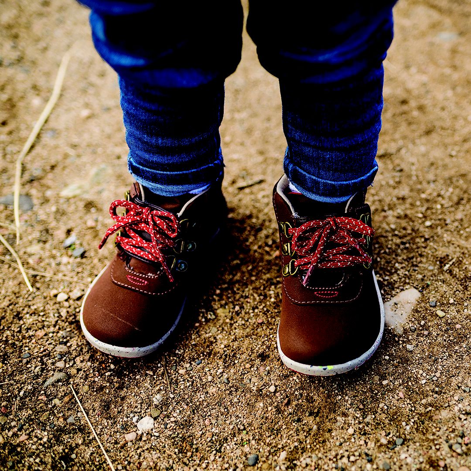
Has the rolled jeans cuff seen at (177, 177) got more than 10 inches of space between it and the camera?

yes

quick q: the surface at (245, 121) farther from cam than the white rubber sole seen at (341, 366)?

yes

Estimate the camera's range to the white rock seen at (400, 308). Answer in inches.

Maybe 18.1 inches.

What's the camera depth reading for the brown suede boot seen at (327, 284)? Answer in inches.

About 16.6 inches from the camera.

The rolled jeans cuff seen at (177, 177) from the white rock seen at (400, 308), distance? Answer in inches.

My estimate is 7.4 inches.

